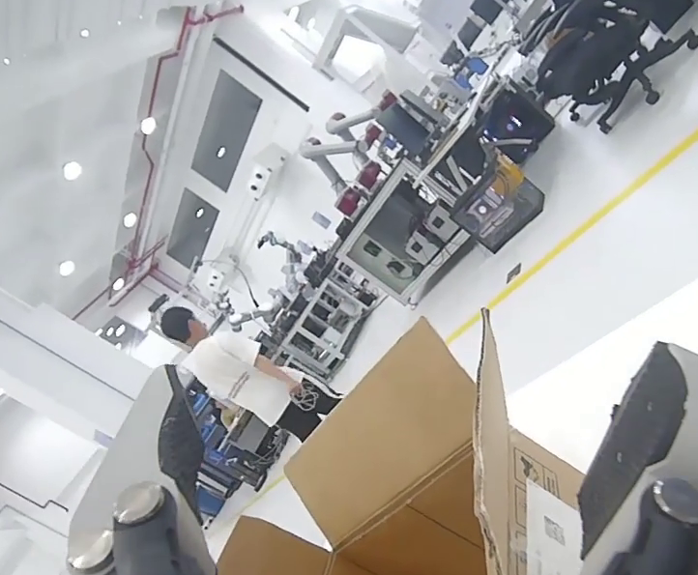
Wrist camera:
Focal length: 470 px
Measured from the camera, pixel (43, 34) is 4.15 metres away.
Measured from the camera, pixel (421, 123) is 3.31 metres away.
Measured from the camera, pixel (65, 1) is 4.10 metres away.
